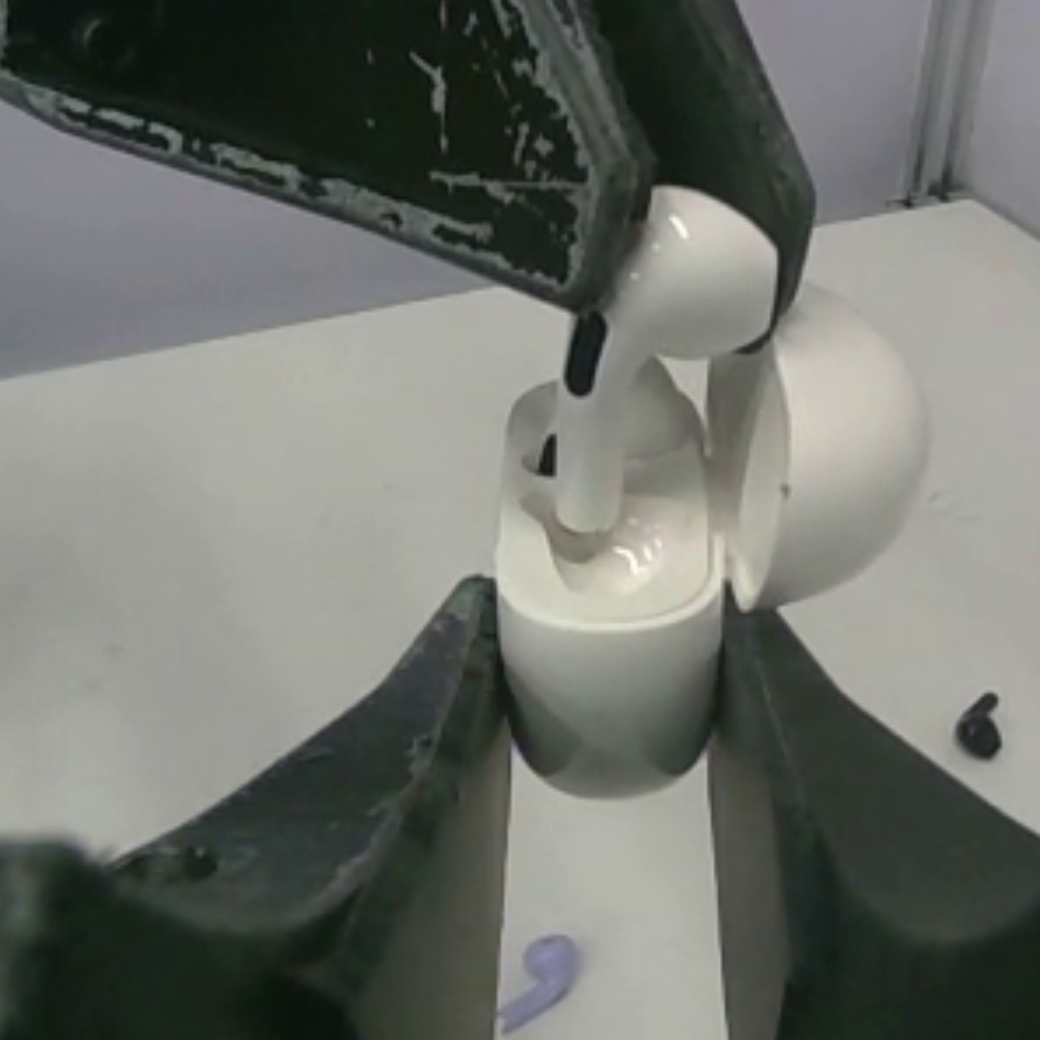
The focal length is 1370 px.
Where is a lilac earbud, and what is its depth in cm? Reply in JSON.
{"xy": [544, 982], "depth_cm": 39.8}
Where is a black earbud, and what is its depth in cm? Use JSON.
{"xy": [982, 723], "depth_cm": 48.8}
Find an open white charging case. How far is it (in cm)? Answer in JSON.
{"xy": [618, 618], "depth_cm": 11.6}
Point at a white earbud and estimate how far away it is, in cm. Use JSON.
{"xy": [688, 274], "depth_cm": 11.0}
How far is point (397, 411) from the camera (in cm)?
65.5
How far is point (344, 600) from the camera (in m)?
0.54
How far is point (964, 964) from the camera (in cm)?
4.4
